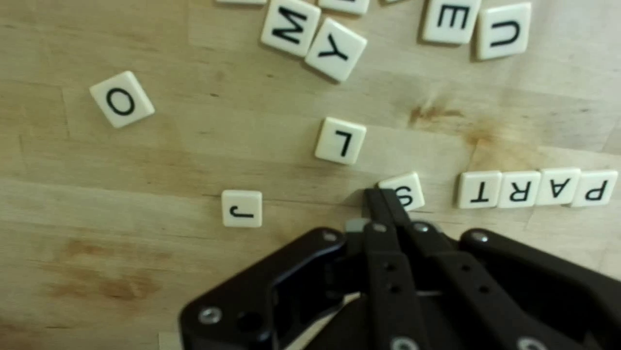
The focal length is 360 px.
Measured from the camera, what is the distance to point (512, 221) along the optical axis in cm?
18.4

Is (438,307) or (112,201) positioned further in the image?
(112,201)

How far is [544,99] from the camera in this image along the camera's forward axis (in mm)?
155

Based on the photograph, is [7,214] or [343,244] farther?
[7,214]

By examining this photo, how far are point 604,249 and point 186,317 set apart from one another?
0.718 feet

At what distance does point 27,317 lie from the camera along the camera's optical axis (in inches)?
7.95

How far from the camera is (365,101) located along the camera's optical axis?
0.502 feet

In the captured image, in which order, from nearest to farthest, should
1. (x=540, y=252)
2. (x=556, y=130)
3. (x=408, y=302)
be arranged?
1. (x=408, y=302)
2. (x=540, y=252)
3. (x=556, y=130)

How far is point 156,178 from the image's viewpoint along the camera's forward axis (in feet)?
0.545

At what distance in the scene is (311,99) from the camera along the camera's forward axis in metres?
0.152

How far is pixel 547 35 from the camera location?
0.471 ft

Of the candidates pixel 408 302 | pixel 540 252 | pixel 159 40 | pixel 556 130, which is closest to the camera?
pixel 408 302

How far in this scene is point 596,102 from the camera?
15.7 cm

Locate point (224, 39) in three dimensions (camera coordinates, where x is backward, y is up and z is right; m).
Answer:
(-0.140, 0.054, -0.035)

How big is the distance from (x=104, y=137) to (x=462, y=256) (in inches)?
5.93

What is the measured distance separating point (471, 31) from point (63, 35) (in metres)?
0.158

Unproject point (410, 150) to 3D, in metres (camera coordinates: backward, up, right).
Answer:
(-0.164, 0.012, 0.045)

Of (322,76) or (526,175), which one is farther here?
(526,175)

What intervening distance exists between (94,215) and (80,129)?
44 mm

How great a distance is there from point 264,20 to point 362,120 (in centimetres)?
5.7

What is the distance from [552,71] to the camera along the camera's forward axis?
0.492 feet

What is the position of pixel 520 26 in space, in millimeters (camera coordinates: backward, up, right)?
(-138, 58, 81)
